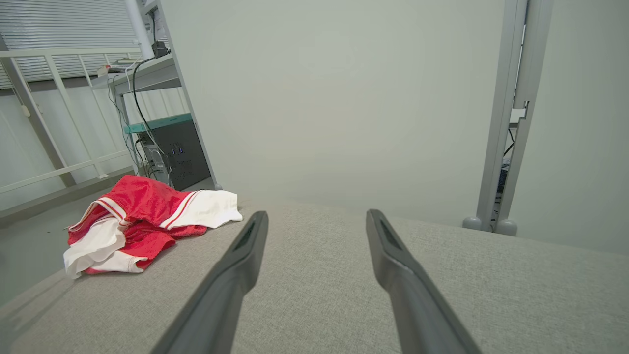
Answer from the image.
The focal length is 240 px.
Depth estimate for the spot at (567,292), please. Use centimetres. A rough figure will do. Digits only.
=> 21
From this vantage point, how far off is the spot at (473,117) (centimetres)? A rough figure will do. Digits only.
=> 50
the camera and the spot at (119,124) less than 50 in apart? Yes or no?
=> No
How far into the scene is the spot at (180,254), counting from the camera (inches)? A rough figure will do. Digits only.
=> 14
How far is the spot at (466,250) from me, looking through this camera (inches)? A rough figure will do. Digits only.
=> 11
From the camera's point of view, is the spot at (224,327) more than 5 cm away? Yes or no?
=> Yes
